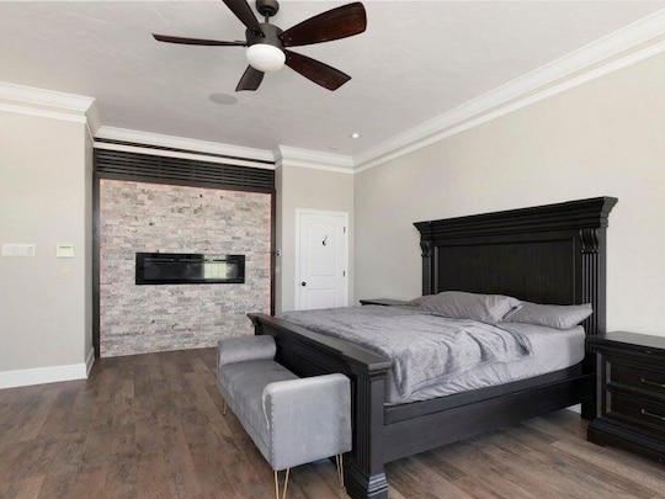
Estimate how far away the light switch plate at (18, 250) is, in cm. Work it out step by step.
Edges: (1, 249), (34, 250)
Physical size ≈ 34.0 cm
Size in the image = √((34 − 1)² + (250 − 249)²) = 33 px
Focal length ≈ 380 px
Depth = focal length × physical size ÷ size in the image = 380 × 34.0 ÷ 33 = 391.5 cm
